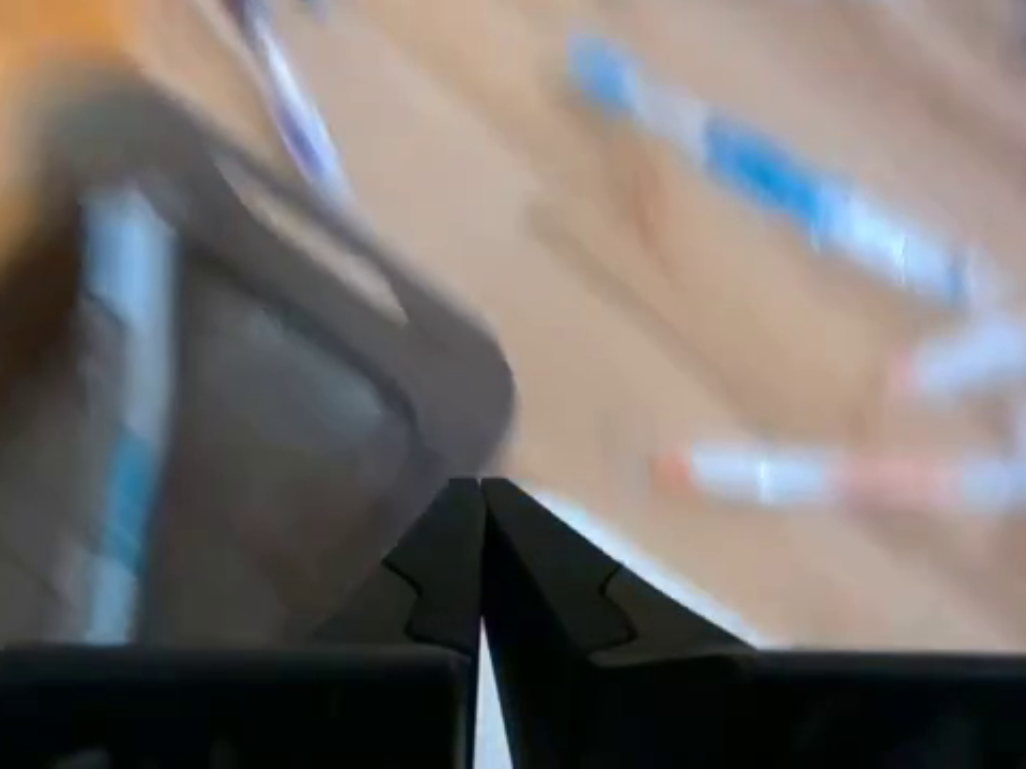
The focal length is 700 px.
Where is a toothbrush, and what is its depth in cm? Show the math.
Pixel: (930, 268)
Opposite edges: (569, 61), (989, 304)
Size in pixels = √((989 - 569)² + (304 - 61)²) = 485 px
True size ≈ 19.2 cm
Depth = focal length × true size / size in pixels = 700 × 19.2 / 485 = 27.7 cm
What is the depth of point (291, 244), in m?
0.242
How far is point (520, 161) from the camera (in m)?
0.257
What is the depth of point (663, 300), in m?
0.256
